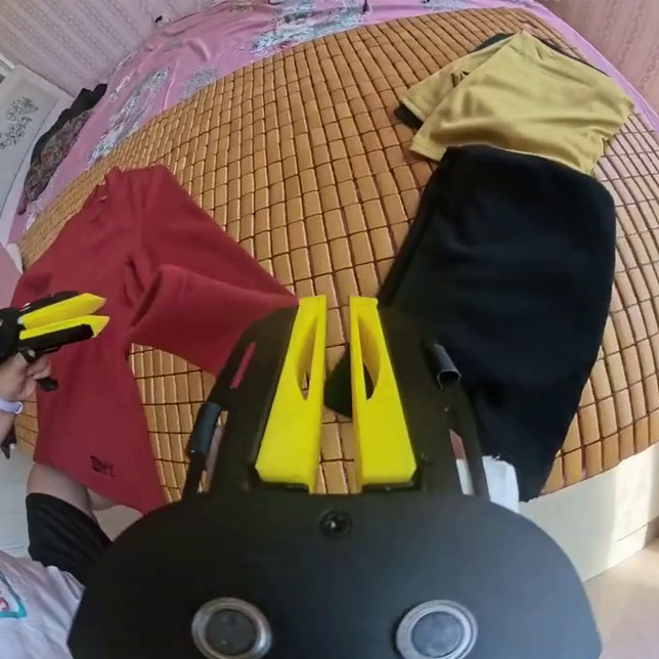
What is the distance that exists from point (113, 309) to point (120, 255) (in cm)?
9.1

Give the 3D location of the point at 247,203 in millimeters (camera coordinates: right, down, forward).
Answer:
(-106, -157, 330)

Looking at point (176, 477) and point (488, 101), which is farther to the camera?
point (176, 477)

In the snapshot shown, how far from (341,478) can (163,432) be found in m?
0.23

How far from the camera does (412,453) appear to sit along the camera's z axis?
0.208 ft

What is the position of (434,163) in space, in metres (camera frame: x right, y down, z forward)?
(0.114, -0.178, 0.263)

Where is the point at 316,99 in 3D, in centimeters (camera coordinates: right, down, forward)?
(-2.2, -33.2, 33.2)

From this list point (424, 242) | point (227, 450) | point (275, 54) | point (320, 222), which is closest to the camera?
point (227, 450)

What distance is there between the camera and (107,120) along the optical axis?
0.59 metres

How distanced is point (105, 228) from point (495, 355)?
0.61m

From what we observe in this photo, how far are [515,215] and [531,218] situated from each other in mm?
15

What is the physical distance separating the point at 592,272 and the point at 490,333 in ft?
0.36

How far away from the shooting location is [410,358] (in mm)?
86

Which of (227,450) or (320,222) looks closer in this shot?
(227,450)

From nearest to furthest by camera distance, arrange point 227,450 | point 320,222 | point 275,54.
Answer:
point 227,450
point 320,222
point 275,54

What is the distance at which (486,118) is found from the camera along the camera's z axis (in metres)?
0.22

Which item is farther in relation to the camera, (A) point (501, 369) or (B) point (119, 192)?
(B) point (119, 192)

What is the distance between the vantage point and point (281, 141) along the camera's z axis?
1.089 ft

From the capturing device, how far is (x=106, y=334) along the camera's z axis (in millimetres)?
363

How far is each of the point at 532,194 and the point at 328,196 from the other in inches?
8.17

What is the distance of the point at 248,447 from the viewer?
66mm

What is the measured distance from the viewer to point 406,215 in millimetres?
265

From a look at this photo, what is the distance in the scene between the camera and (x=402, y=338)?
9.3 centimetres
